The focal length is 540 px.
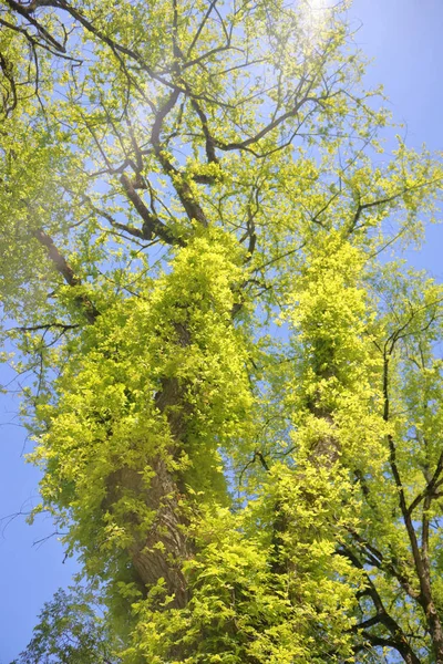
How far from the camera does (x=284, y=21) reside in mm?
9617

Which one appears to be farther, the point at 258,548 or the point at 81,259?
the point at 81,259

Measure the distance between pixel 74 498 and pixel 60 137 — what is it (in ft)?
21.4

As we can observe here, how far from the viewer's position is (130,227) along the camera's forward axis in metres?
12.4

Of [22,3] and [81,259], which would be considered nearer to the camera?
[22,3]

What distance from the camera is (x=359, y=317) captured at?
32.2 ft

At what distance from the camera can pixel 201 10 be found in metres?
9.38

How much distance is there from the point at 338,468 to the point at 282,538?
1642 millimetres

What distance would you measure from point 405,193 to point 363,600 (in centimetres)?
890

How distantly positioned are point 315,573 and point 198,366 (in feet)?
9.75

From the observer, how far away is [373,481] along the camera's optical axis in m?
9.58

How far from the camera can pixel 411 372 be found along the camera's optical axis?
1127cm

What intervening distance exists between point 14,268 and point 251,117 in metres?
6.20

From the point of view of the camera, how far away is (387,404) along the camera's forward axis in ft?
28.9

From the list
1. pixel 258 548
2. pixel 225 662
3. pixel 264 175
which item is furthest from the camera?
pixel 264 175

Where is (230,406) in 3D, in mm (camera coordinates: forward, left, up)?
(7668, -134, -1066)

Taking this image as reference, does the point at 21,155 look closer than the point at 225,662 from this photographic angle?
No

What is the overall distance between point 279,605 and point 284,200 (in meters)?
9.64

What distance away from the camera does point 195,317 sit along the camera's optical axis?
319 inches

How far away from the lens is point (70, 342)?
9914 mm

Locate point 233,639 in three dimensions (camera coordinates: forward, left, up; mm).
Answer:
(5520, -119, -3155)

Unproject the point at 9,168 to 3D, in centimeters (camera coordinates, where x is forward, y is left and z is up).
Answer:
(949, 374, 288)

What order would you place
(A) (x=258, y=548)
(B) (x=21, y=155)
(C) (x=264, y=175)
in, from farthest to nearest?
(C) (x=264, y=175)
(B) (x=21, y=155)
(A) (x=258, y=548)
